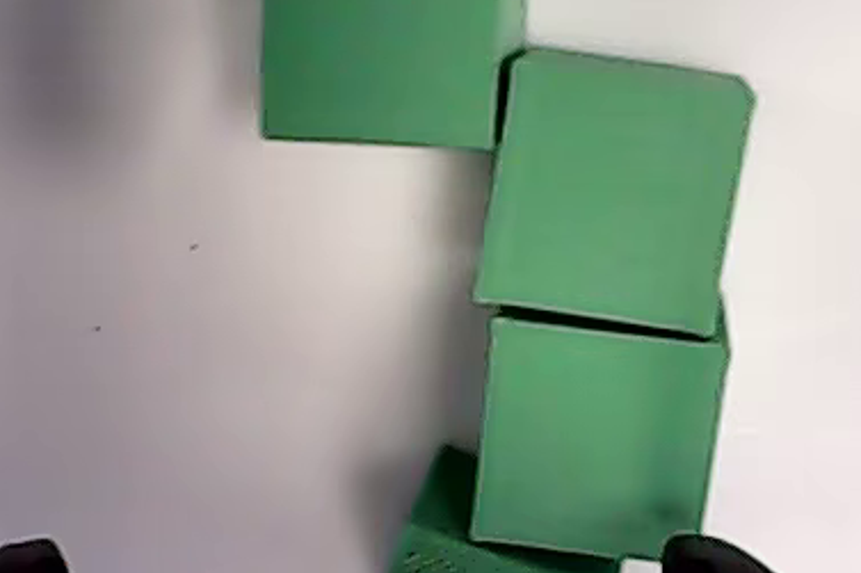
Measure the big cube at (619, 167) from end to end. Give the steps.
Real size ≈ 2.2 cm
Edges: (595, 316), (636, 62)
Apparent size = √((636 − 595)² + (316 − 62)²) = 257 px
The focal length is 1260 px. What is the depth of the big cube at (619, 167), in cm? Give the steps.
Distance = focal length × real size ÷ apparent size = 1260 × 2.2 ÷ 257 = 10.8 cm
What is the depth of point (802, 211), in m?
0.121
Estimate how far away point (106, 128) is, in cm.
12.4
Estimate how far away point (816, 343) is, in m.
0.124
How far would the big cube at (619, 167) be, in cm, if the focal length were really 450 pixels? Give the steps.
Distance = focal length × real size ÷ apparent size = 450 × 2.2 ÷ 257 = 3.9 cm
